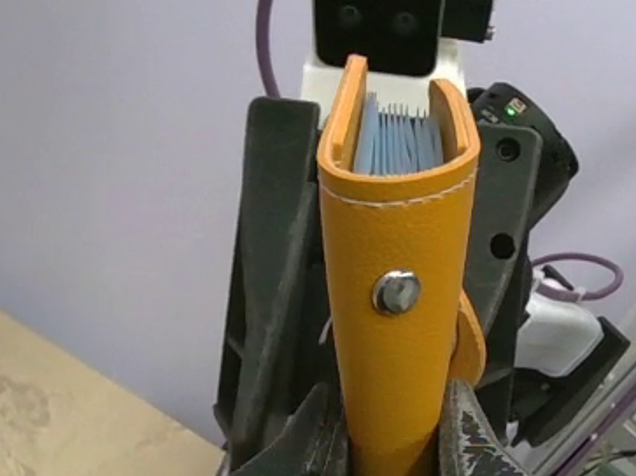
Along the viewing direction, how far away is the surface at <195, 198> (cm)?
79.7 centimeters
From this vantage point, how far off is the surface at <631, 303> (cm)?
82.0 centimeters
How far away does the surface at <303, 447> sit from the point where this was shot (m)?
0.104 meters
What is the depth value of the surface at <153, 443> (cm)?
79.2 centimeters
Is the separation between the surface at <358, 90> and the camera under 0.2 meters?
yes
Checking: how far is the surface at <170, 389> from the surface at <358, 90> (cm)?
77.8 centimeters
